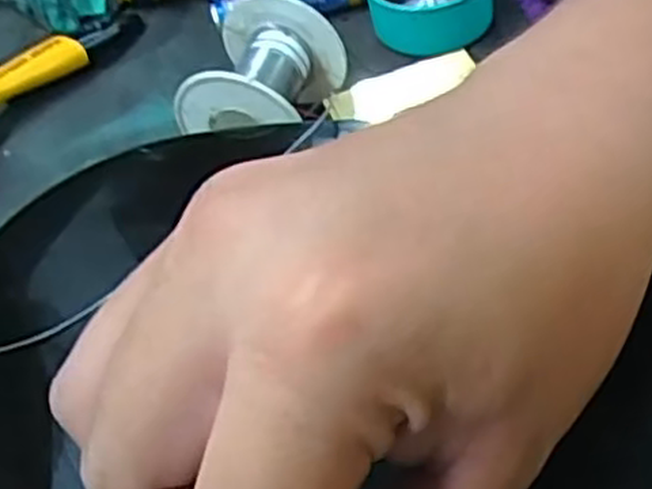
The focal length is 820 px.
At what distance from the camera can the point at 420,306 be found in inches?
5.27

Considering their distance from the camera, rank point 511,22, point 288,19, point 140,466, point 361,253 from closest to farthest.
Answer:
1. point 361,253
2. point 140,466
3. point 288,19
4. point 511,22

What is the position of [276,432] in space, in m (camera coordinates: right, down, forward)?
(-0.008, 0.030, 0.132)

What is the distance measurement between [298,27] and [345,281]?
0.799 ft

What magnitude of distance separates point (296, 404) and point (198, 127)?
0.229m

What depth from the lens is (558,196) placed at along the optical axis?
0.158 meters

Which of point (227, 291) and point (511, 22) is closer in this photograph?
point (227, 291)

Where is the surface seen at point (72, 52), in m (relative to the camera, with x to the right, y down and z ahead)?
(-0.116, -0.089, 0.424)

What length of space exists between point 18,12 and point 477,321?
0.409 metres

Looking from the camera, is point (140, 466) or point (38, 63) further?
point (38, 63)

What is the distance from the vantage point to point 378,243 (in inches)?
5.48

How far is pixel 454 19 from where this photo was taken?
1.254 ft

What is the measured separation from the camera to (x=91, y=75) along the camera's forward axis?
1.405 feet

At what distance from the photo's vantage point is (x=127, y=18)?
1.490 feet

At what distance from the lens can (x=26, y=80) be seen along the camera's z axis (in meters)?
0.415

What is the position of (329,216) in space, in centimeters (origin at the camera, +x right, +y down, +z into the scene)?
(0.1, -0.5, 14.2)

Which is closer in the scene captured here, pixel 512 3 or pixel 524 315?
pixel 524 315

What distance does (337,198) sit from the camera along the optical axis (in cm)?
14.4

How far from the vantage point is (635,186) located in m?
0.170

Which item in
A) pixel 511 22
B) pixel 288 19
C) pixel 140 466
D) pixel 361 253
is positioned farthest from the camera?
pixel 511 22

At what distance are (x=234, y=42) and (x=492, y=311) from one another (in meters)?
0.261

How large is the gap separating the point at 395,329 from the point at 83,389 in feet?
0.253

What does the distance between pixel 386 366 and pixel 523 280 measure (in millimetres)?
31
